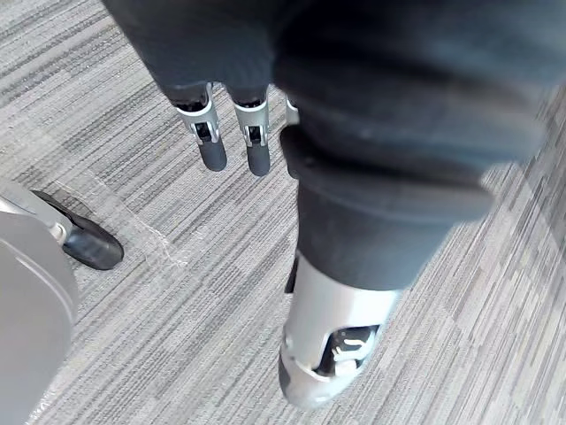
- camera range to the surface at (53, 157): 50 centimeters
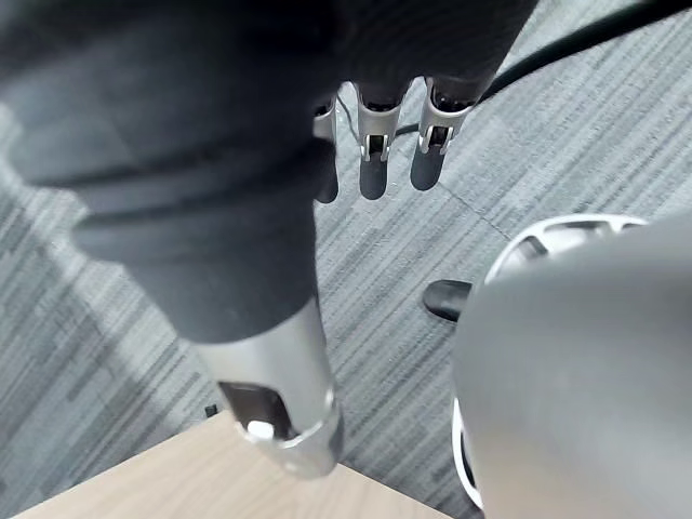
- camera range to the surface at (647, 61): 52 centimeters
